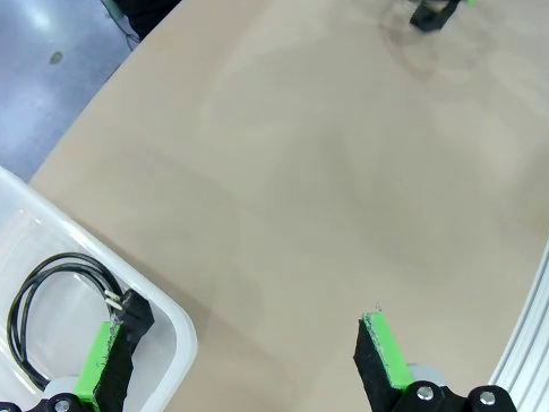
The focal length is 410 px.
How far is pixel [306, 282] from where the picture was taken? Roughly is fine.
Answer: roughly 16 in
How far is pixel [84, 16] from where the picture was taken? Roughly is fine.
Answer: roughly 72 in
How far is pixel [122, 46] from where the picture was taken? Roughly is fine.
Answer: roughly 68 in
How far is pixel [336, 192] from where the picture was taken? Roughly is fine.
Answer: roughly 18 in
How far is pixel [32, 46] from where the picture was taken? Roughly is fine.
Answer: roughly 72 in
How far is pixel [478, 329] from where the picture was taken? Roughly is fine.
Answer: roughly 15 in
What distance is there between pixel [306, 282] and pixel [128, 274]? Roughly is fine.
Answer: roughly 7 in
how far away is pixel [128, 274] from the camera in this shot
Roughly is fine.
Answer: roughly 12 in
